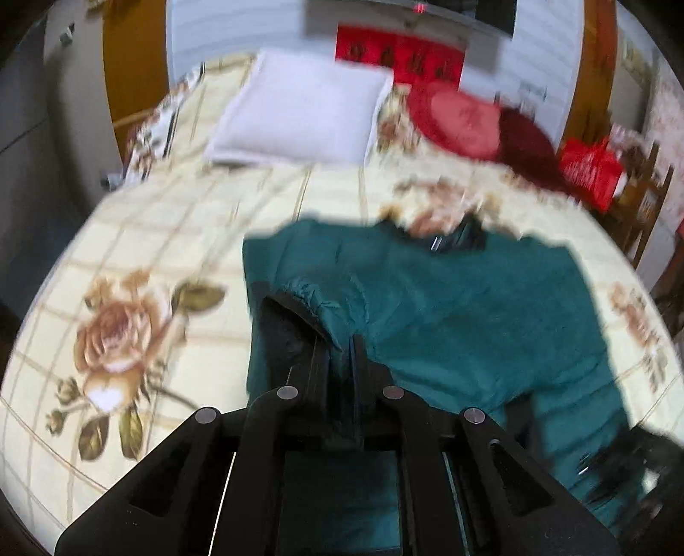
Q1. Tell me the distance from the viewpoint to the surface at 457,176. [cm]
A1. 59.2 cm.

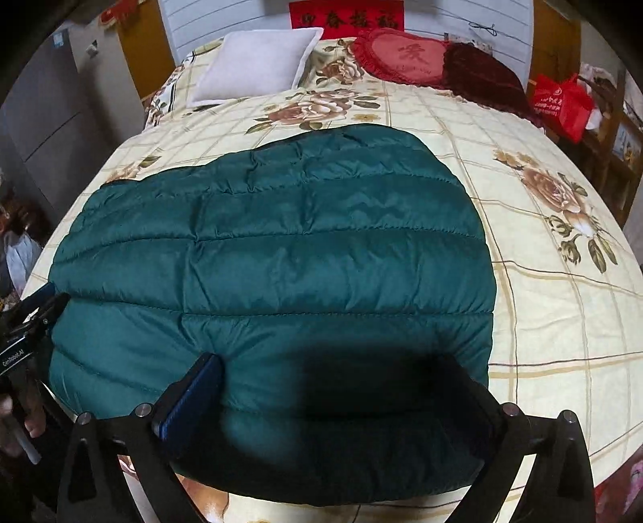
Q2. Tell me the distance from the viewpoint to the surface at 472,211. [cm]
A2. 12.9 cm.

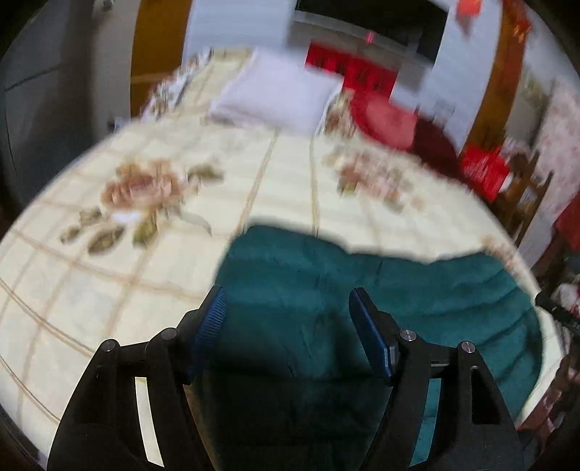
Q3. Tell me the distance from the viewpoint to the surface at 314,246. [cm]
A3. 19.7 cm.

